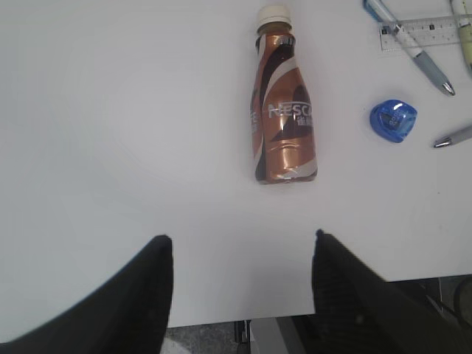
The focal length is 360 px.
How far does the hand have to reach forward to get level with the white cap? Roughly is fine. 26 cm
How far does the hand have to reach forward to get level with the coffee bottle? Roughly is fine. 21 cm
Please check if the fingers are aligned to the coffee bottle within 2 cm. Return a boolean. false
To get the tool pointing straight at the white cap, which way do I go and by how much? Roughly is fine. right: 3 cm / up: 8 cm
